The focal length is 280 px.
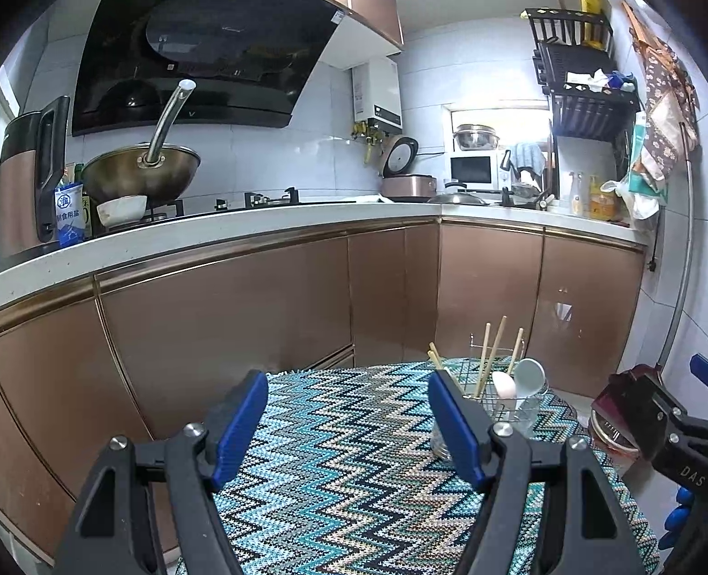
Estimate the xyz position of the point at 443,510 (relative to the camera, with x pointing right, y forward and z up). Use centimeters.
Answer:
(11.1, 24.6, -26.9)

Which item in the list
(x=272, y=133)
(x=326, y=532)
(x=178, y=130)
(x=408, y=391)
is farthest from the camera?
(x=272, y=133)

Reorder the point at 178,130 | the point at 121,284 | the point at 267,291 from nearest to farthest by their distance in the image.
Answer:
the point at 121,284, the point at 267,291, the point at 178,130

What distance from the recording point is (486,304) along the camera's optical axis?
108.0 cm

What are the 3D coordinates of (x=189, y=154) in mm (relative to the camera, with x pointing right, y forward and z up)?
(-367, 498, 303)

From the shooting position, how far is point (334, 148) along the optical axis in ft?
4.420

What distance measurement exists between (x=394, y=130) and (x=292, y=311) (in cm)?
142.3

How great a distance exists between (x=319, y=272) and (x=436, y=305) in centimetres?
74.0

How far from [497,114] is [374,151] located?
84.3 cm

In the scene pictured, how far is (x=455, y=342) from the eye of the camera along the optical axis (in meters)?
1.217

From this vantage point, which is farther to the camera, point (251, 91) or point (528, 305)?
point (528, 305)

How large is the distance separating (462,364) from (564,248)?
27.10 inches

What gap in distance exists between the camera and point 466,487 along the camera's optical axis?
0.275 m

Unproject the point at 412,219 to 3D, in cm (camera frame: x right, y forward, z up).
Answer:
(20.2, 93.3, 23.7)

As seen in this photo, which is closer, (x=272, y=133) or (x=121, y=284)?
(x=121, y=284)

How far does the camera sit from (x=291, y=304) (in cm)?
59.1

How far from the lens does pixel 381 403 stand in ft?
1.519

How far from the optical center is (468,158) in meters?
1.426

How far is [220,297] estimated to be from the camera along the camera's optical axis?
1.492 ft

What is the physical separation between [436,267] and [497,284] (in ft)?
0.895

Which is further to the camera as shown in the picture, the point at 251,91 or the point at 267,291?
the point at 251,91

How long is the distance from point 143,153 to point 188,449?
57.4 cm

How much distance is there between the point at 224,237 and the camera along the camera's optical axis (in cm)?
43.7
